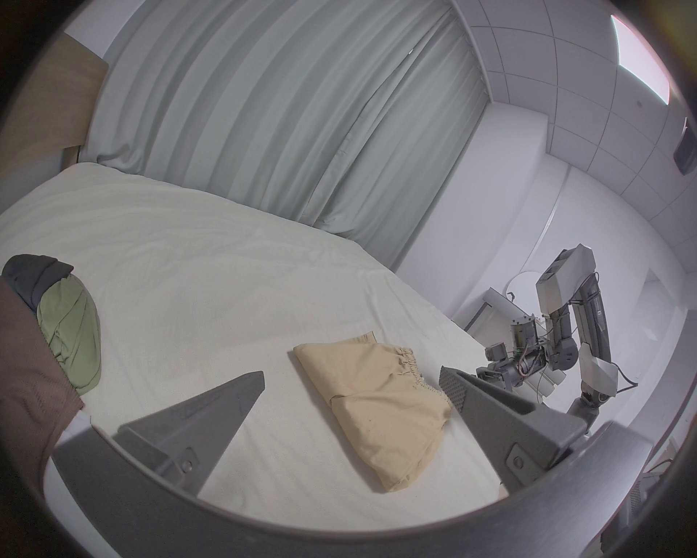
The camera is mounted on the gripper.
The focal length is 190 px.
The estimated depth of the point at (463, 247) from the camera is 1850 millimeters.
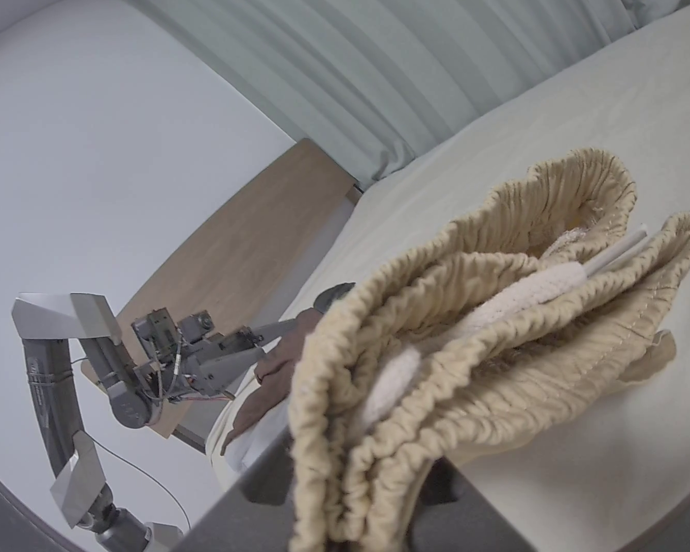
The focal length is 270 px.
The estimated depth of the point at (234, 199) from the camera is 1098 millimeters.
